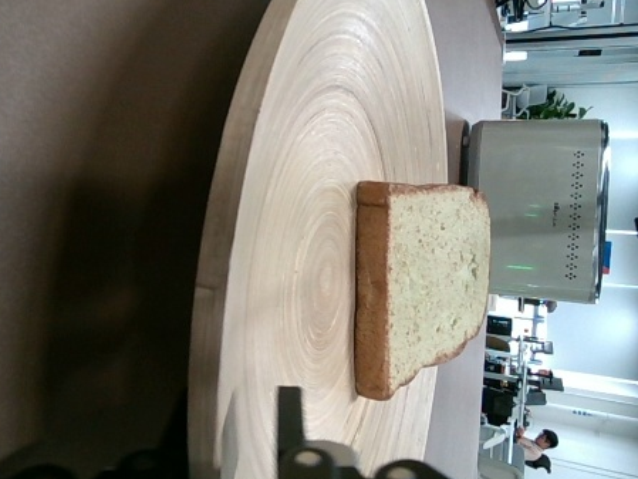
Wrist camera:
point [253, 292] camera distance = 0.18 m.
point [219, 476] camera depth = 0.12 m.
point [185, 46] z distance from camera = 0.16 m.
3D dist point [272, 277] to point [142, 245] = 0.05 m.
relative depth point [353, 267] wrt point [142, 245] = 0.14 m.
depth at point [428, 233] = 0.32 m.
